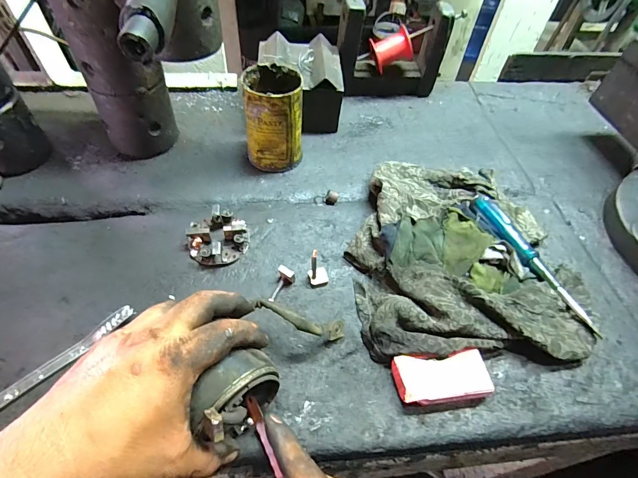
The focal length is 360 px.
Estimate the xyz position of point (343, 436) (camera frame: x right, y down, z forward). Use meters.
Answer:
(0.021, 0.168, 0.309)

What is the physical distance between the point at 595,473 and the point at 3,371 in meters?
1.41

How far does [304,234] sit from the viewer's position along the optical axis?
17.27 inches

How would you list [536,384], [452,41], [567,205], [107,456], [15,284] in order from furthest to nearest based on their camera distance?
[452,41]
[567,205]
[15,284]
[536,384]
[107,456]

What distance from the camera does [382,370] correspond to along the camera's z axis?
0.35m

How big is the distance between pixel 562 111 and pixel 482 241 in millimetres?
402

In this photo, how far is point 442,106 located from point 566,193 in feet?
0.79

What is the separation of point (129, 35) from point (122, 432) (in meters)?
0.24

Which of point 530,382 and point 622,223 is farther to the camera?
point 622,223

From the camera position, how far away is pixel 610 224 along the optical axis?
0.46 metres

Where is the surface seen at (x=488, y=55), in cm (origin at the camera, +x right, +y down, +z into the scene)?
(35.5, -38.4, 75.9)

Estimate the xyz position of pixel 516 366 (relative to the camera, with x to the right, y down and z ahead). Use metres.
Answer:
(0.192, 0.124, 0.354)

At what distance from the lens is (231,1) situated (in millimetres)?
898

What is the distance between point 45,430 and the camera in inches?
8.11

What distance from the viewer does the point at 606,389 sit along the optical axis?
34.0 centimetres

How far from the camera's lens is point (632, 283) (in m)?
0.42

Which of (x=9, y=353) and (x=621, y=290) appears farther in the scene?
(x=621, y=290)

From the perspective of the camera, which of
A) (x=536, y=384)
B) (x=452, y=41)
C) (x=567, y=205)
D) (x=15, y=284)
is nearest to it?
(x=536, y=384)

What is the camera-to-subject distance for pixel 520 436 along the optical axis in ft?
1.04

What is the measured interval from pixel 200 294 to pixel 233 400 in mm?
83

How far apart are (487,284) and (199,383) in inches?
11.38

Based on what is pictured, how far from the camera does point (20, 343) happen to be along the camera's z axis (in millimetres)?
351

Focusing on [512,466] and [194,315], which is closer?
[194,315]
